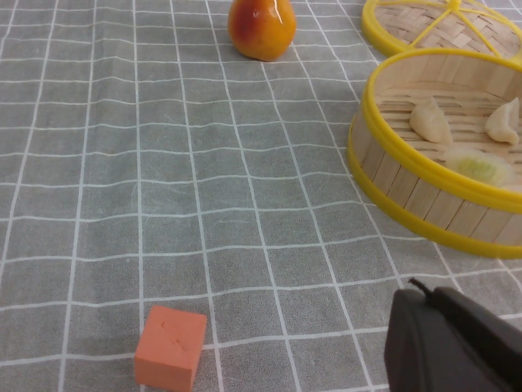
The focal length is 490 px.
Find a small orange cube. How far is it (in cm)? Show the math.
Position in the image: (171, 348)
Edges: (138, 342), (200, 356)
Size in pixels = √((200 - 138)² + (356 - 342)²) = 64 px
Actual size ≈ 3.7 cm
Depth = focal length × actual size / size in pixels = 490 × 3.7 / 64 = 28.3 cm
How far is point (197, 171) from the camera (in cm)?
44.2
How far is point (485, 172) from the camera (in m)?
0.413
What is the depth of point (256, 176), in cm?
44.3
